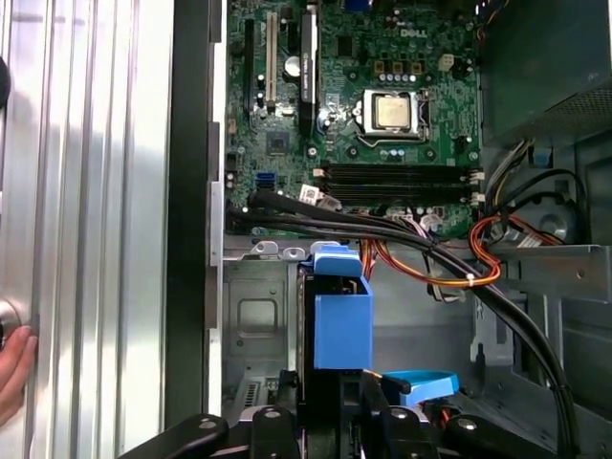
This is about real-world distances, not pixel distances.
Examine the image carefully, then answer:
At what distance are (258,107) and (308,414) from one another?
0.951ft

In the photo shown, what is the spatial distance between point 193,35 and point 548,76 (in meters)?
0.257

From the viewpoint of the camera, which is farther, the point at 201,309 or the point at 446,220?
the point at 446,220

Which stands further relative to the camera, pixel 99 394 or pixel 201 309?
pixel 99 394

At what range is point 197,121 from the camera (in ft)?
0.633

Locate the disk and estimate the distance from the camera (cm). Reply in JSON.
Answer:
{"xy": [341, 330], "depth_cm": 12.3}

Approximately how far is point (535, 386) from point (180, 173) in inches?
11.61

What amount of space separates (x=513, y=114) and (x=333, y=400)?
30.9 cm

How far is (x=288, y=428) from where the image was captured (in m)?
0.100

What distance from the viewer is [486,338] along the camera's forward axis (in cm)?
31.2

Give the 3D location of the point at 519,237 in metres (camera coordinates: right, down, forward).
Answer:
(0.183, 0.003, 0.323)

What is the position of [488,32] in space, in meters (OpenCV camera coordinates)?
(0.177, -0.196, 0.365)

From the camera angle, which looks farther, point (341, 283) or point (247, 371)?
point (247, 371)

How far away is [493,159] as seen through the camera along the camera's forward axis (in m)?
0.376

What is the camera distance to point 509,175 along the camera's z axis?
369 mm

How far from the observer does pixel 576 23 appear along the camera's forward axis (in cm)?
25.6

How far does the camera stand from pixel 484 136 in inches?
14.75

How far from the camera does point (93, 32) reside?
0.365 meters
